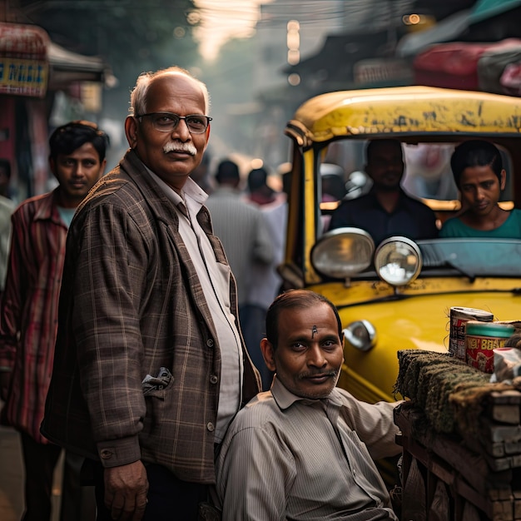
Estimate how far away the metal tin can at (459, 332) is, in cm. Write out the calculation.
Edges: (462, 307), (462, 360)
Real span ≈ 16.5 cm
Span in the image = 360 - 307 = 53 px
Focal length ≈ 900 px
Depth = focal length * real span / span in the image = 900 * 16.5 / 53 = 280.2 cm
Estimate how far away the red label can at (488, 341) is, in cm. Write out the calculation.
Edges: (489, 322), (489, 373)
Real span ≈ 14.9 cm
Span in the image = 373 - 322 = 51 px
Depth = focal length * real span / span in the image = 900 * 14.9 / 51 = 262.9 cm
